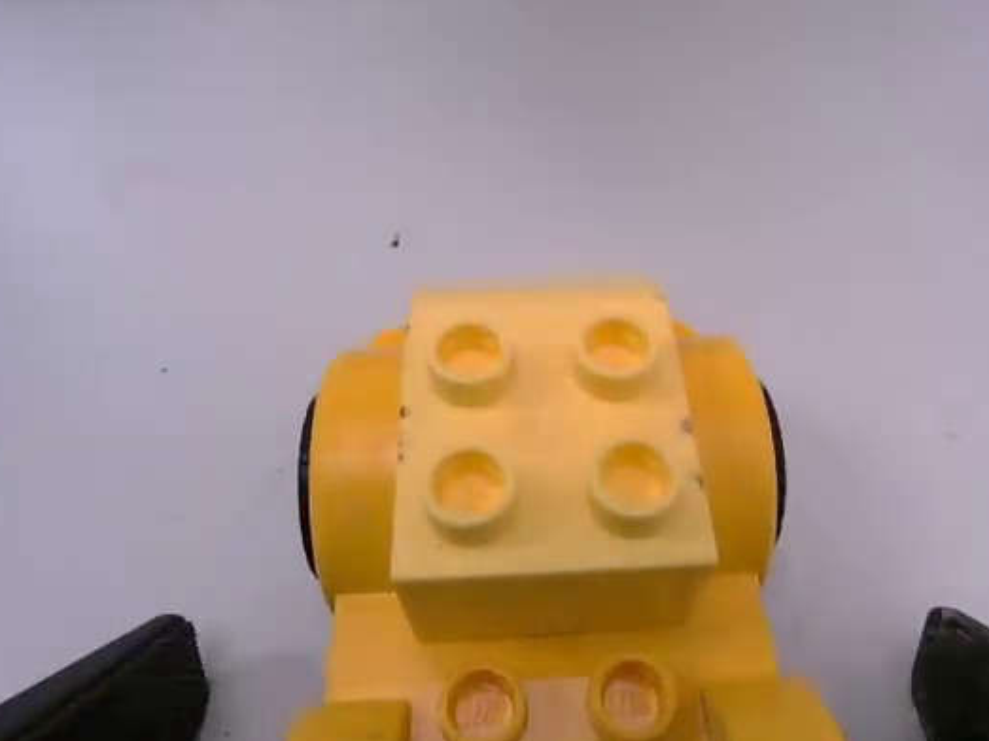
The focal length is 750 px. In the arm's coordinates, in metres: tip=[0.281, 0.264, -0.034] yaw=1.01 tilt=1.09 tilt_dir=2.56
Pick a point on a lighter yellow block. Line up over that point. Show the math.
Lighter yellow block: at (549, 392)
Going straight down, the gripper lands at: (556, 654)
Offset right in the image ≈ -0.001 m
Offset up in the image ≈ 0.017 m
Image right, in the arm's axes = (cos(yaw), sin(yaw)) = (cos(1.01), sin(1.01)) = (0.532, 0.847)
Image up, in the arm's axes = (-sin(yaw), cos(yaw)) = (-0.847, 0.532)
Move = offset right · image right + offset up · image up = -0.001 · (0.532, 0.847) + 0.017 · (-0.847, 0.532) = (-0.015, 0.008) m
Goal = tip + move = (0.281, 0.264) + (-0.015, 0.008) = (0.266, 0.272) m
Length of the move = √((-0.015)² + 0.008²) = 0.017 m
Lined up already (within 0.02 m)? 0.017 < 0.02, so yes
